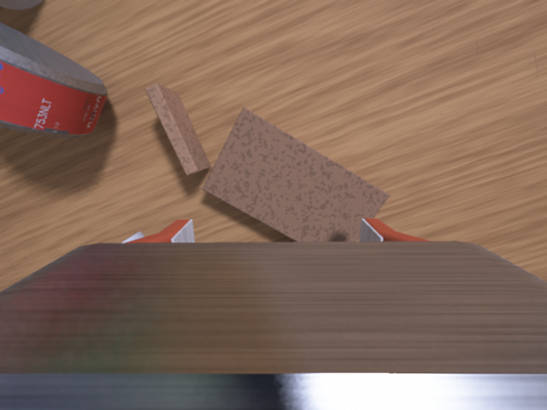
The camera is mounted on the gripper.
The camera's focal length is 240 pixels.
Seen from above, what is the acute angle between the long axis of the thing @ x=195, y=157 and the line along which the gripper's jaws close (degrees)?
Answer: About 69 deg.
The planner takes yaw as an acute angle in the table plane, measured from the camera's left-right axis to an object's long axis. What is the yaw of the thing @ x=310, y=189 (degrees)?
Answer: About 30 deg.
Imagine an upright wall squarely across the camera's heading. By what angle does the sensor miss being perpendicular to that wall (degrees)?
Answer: About 15 deg.
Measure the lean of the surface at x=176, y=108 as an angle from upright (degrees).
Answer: About 0 deg.
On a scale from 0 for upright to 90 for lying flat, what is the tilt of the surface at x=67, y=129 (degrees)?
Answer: About 9 deg.
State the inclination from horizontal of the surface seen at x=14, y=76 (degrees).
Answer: About 50 deg.
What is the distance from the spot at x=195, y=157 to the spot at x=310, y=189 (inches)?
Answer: About 3 inches.
